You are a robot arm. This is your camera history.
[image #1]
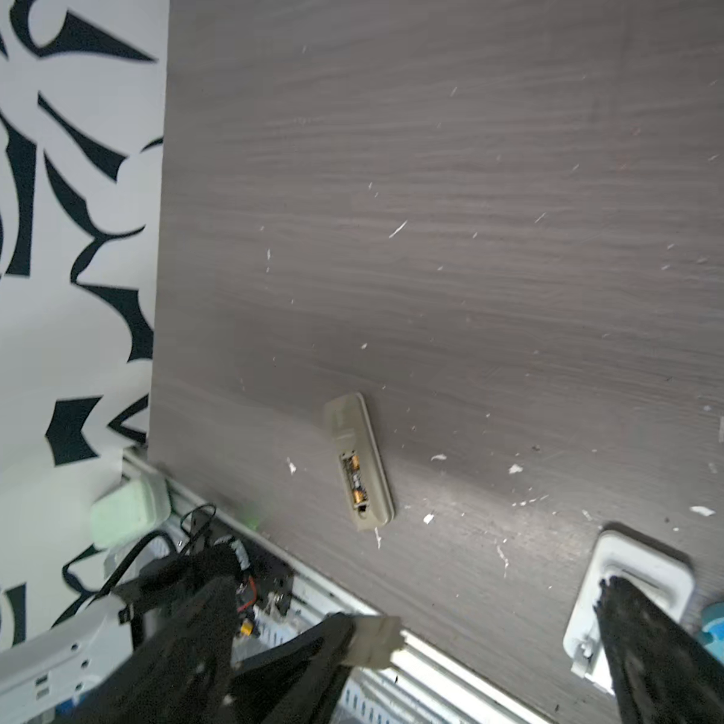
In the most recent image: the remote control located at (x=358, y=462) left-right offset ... 5.9 centimetres left
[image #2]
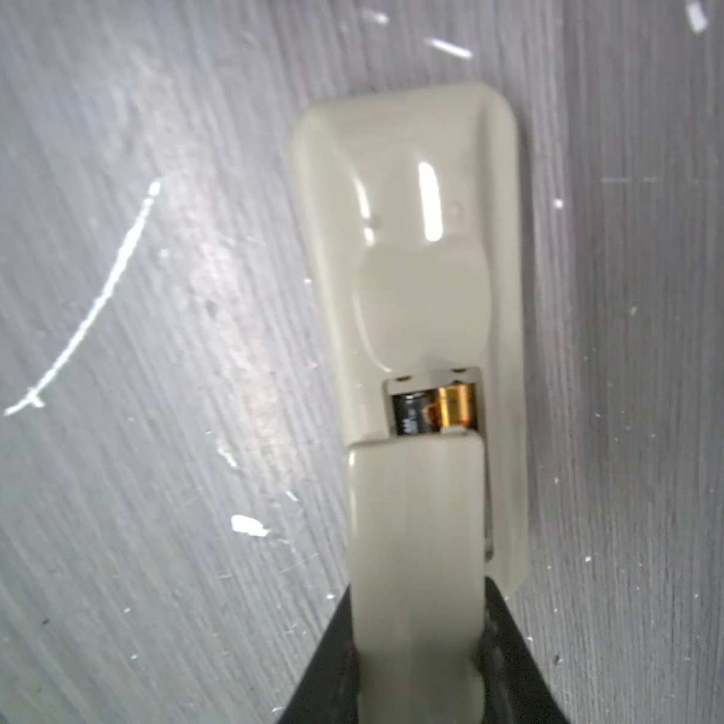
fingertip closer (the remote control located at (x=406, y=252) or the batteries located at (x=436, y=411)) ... the batteries
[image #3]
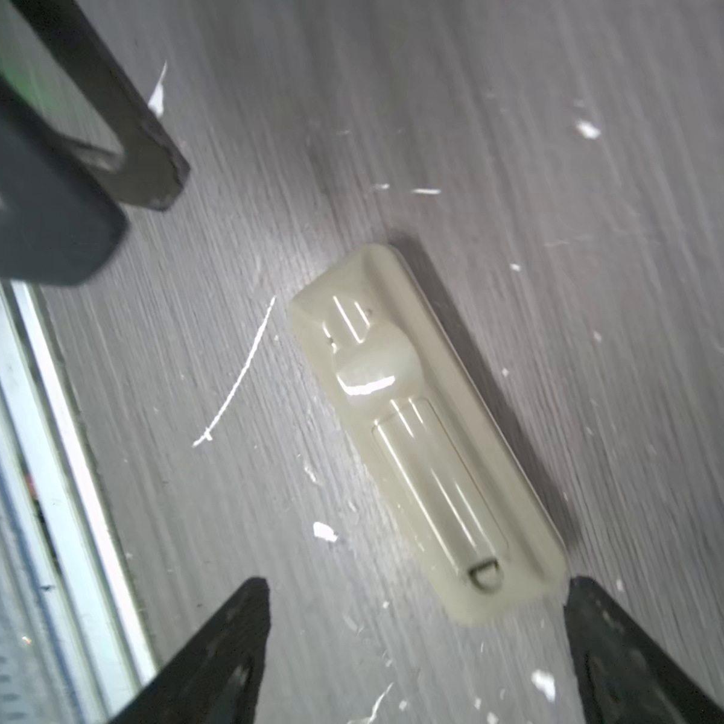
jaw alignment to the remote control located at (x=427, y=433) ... 0.4 centimetres right, 0.5 centimetres up
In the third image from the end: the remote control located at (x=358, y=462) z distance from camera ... 41.8 centimetres
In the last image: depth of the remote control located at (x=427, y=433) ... 14.0 centimetres
